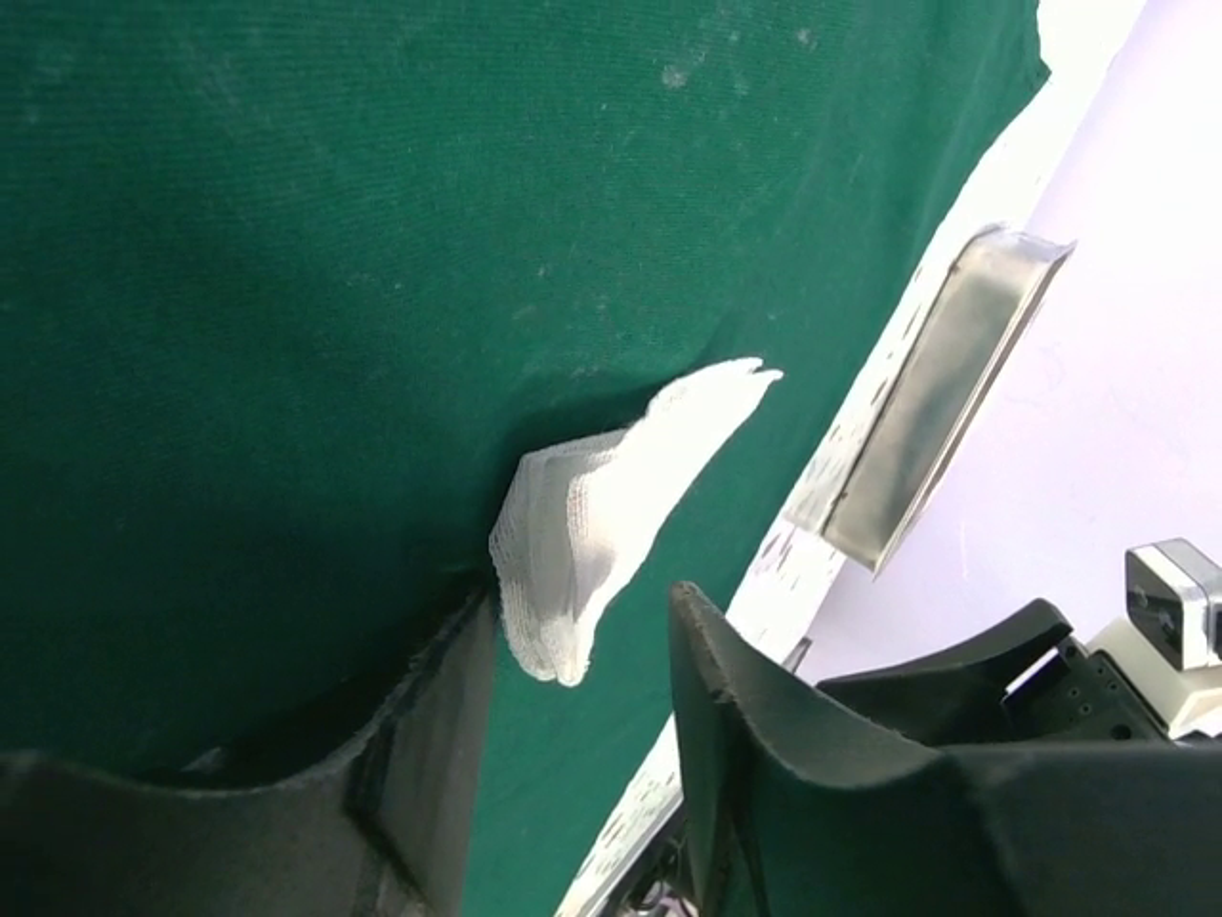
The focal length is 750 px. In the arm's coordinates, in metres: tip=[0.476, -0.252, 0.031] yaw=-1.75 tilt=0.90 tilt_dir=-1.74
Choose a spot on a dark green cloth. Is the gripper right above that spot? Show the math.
Dark green cloth: at (340, 256)
Where the gripper would land: (582, 587)
Error right in the image ≈ -0.023 m
Error up in the image ≈ 0.082 m
Image right, in the arm's axes = (cos(yaw), sin(yaw)) = (cos(-1.75), sin(-1.75)) = (-0.178, -0.984)
Image up, in the arm's axes = (-sin(yaw), cos(yaw)) = (0.984, -0.178)
Move = error right × image right + error up × image up = -0.023 × (-0.178, -0.984) + 0.082 × (0.984, -0.178) = (0.085, 0.008) m
Target = tip + move = (0.476, -0.252) + (0.085, 0.008) = (0.561, -0.244) m
Length of the move = √(0.085² + 0.008²) = 0.085 m
Lined up (within 0.02 m)? 0.085 ≥ 0.02, so no
